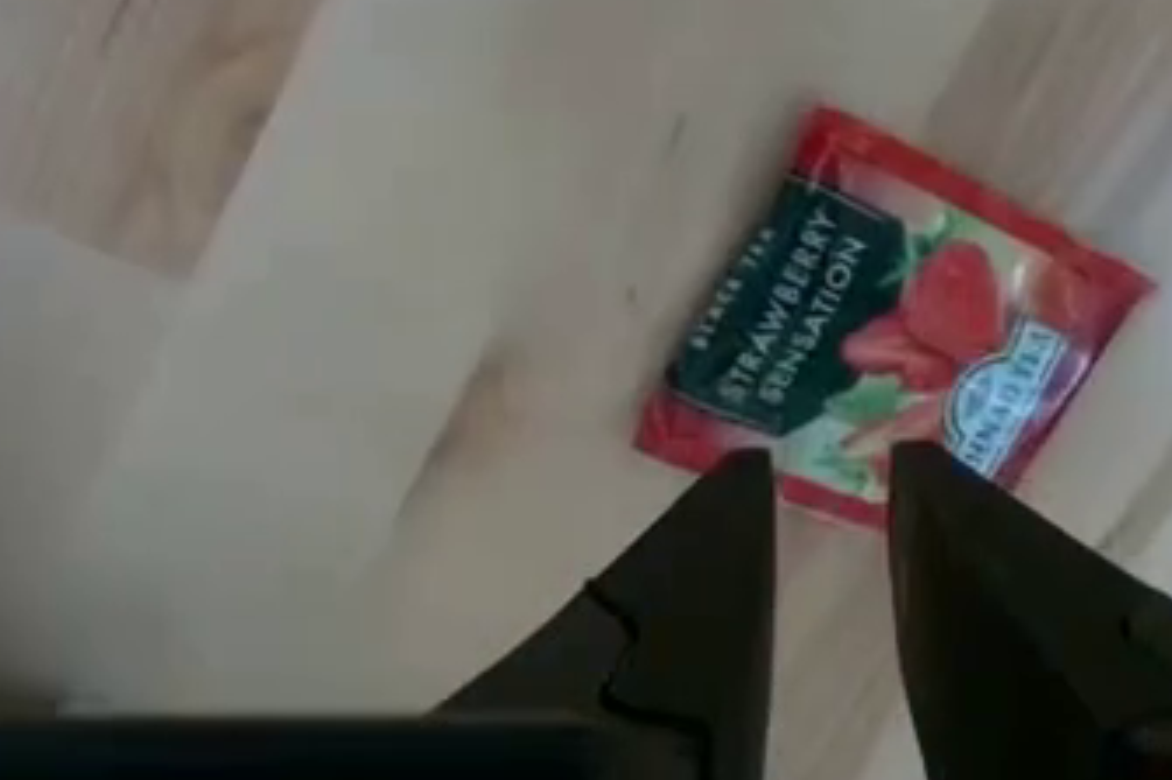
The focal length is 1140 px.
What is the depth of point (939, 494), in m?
0.092
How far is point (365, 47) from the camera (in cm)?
15.8
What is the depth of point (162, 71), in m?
0.152
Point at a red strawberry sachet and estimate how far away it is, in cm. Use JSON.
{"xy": [911, 316], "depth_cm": 19.7}
